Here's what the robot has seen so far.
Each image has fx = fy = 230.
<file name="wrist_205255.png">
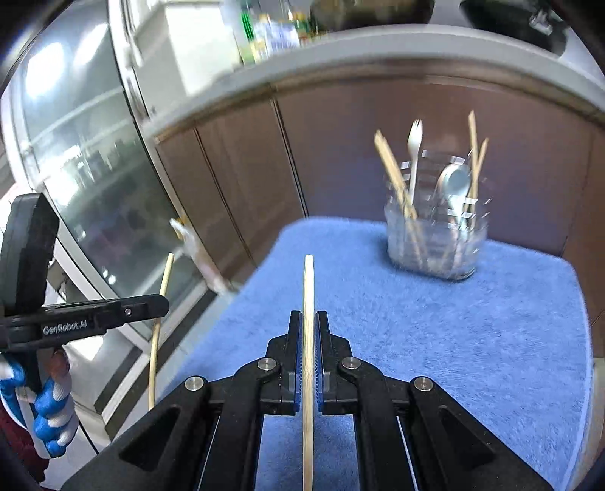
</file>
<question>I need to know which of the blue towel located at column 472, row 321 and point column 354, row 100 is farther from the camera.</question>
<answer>Point column 354, row 100, by depth.</answer>
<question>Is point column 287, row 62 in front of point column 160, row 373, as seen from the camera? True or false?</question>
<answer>true</answer>
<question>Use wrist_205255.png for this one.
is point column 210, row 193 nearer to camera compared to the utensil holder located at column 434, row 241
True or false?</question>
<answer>false</answer>
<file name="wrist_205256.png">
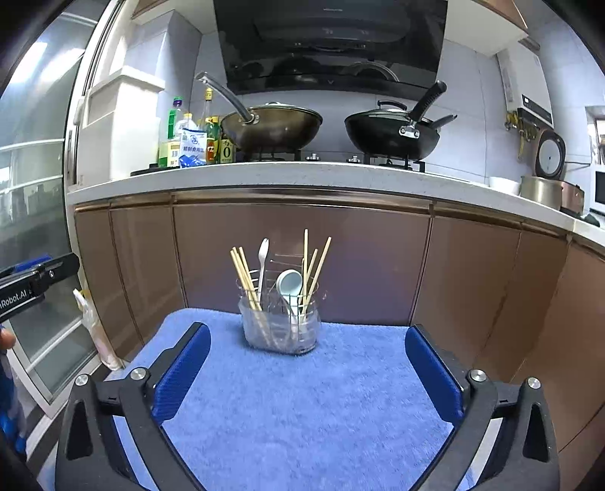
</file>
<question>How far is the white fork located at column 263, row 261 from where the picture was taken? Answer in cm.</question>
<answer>Its depth is about 41.9 cm.</answer>
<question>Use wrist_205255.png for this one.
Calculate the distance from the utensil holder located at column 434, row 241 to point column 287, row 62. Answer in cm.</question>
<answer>Roughly 35.0 cm in a straight line.</answer>
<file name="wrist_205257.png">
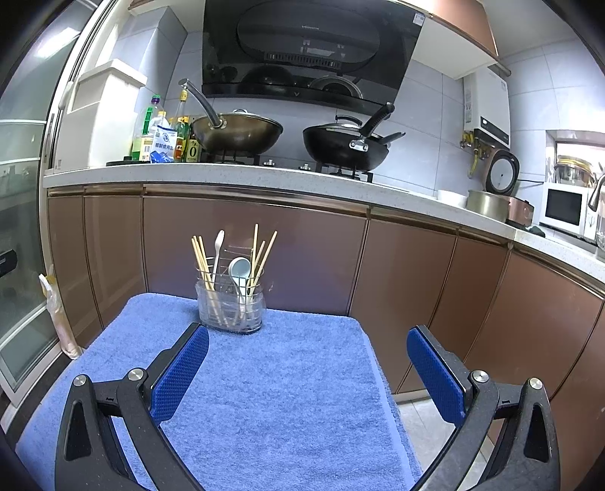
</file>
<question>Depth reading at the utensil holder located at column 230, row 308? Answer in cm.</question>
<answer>The utensil holder located at column 230, row 308 sits about 44.1 cm away.</answer>
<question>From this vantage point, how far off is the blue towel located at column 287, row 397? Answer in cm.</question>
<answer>Approximately 31.9 cm.</answer>
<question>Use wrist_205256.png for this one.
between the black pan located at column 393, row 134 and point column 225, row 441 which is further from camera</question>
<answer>The black pan located at column 393, row 134, I'd say.</answer>
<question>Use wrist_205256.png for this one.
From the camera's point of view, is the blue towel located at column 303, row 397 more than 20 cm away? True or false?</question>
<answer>true</answer>
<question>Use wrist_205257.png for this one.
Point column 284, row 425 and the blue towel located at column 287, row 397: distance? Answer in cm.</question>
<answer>I'd say 5.7 cm.</answer>
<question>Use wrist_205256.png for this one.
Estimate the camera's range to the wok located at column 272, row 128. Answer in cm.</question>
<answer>The wok located at column 272, row 128 sits about 56.5 cm away.</answer>
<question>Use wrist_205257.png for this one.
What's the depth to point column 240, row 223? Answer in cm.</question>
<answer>About 50.3 cm from the camera.</answer>
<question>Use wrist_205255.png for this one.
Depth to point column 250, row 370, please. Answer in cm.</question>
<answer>About 7.0 cm from the camera.</answer>
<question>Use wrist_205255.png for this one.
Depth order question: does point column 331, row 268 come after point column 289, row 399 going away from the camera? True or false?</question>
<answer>true</answer>
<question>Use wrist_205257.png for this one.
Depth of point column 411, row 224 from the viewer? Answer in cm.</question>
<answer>It's about 54.0 cm away.</answer>
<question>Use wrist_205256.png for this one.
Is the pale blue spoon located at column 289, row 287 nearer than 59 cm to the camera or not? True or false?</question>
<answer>true</answer>
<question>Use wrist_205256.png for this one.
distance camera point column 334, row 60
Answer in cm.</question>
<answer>65.3 cm or so.</answer>
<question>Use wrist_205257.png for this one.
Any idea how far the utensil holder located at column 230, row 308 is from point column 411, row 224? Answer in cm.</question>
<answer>Just about 46.4 cm.</answer>
